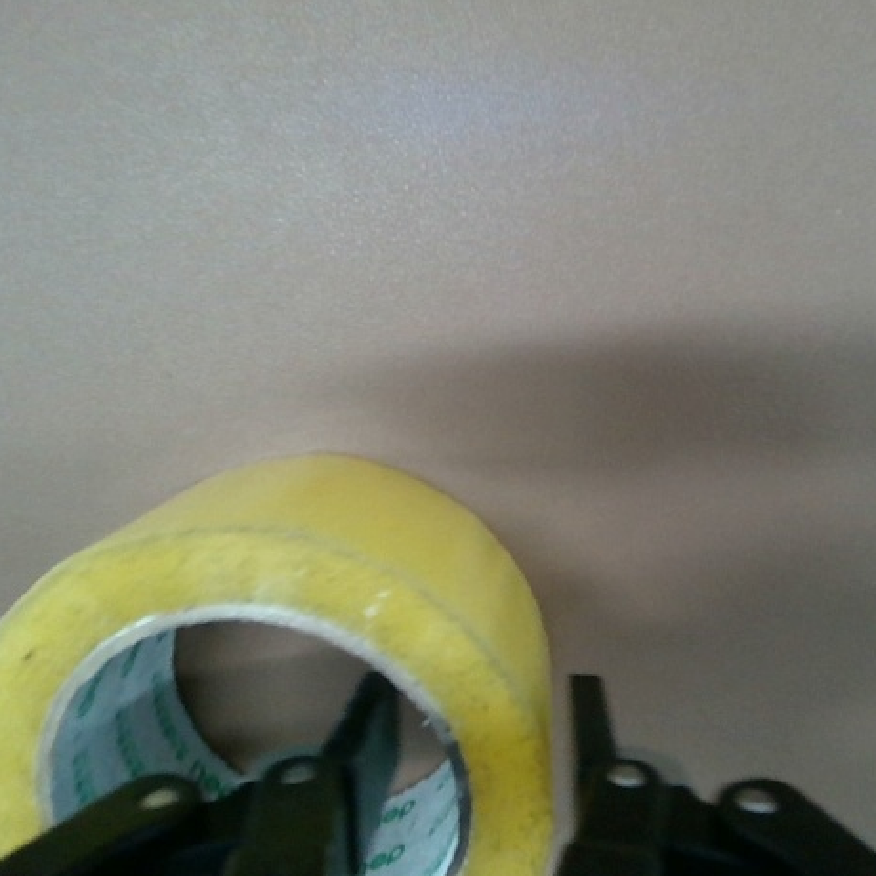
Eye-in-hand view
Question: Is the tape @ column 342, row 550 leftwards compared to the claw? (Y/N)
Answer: Y

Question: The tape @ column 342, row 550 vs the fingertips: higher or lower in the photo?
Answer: higher

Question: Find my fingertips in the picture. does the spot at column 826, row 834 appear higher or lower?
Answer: lower

